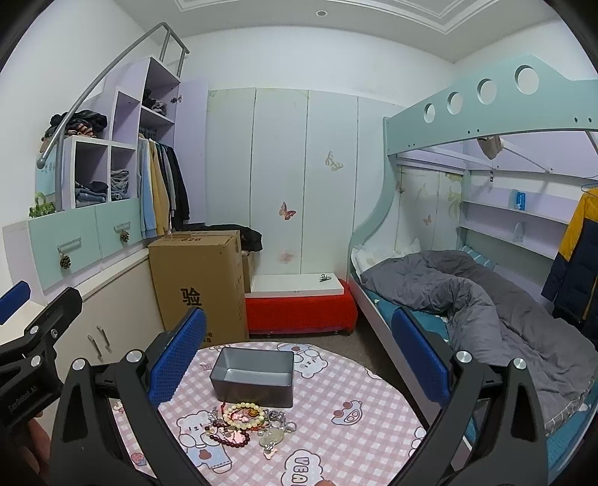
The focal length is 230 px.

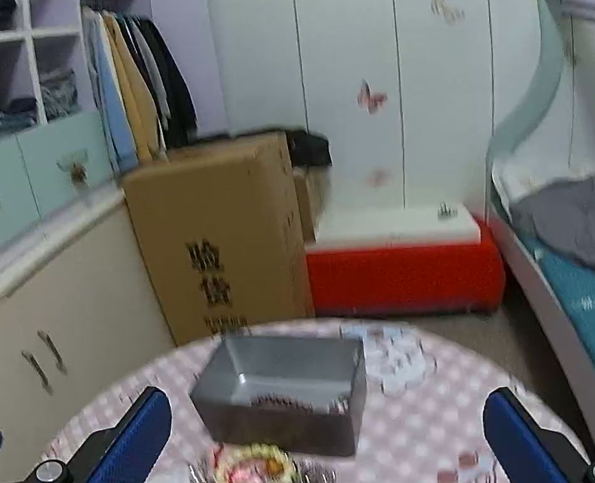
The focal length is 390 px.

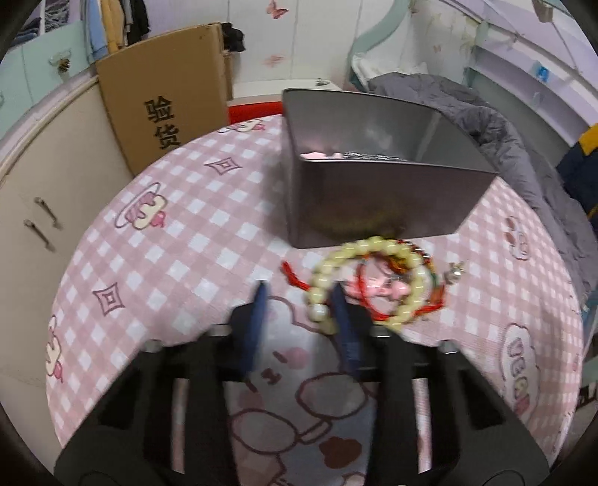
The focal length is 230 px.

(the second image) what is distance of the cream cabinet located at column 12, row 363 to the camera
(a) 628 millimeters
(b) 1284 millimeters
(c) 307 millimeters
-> a
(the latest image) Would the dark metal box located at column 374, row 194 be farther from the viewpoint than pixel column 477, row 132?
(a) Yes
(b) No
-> b
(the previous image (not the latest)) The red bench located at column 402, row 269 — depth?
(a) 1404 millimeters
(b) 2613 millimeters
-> a
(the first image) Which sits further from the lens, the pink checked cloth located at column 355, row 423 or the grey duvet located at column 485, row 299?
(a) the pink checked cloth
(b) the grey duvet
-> b
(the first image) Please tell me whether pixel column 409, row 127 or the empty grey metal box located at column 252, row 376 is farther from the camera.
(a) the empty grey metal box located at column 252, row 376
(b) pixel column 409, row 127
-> b
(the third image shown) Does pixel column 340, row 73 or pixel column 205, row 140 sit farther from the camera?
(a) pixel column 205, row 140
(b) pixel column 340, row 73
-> b
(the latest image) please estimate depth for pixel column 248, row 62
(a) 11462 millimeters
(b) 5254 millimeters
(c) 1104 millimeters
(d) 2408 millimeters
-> c
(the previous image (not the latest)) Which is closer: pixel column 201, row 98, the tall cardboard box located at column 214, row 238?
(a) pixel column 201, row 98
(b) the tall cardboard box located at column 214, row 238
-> b
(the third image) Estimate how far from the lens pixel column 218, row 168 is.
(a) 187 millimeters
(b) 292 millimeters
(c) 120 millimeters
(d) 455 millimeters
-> a
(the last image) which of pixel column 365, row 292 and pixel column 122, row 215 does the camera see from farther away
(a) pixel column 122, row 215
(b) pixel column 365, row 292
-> a
